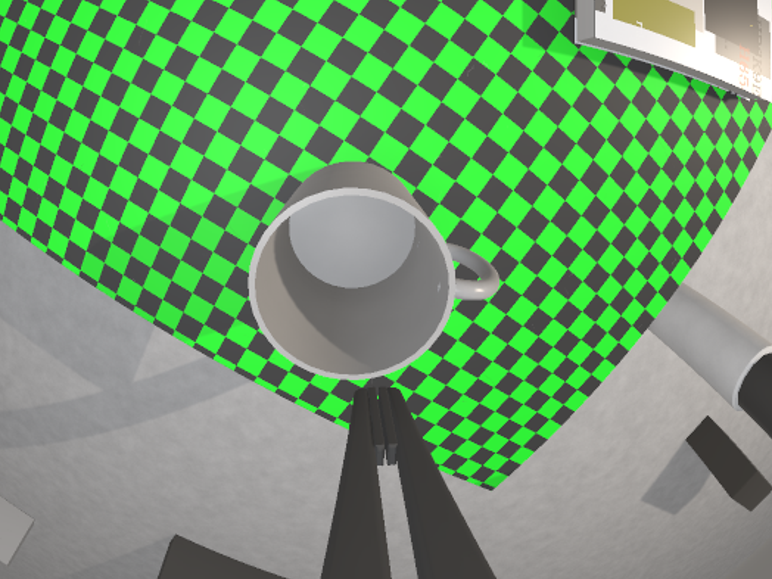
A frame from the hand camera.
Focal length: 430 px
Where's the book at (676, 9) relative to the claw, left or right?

Right.

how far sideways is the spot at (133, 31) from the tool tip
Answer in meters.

0.150 m to the left.

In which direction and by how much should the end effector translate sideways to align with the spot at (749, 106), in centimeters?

35.4 cm to the right.

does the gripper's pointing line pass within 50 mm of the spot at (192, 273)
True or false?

False.

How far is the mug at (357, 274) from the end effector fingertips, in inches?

7.4 in.

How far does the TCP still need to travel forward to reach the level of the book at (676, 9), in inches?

5.8 in.

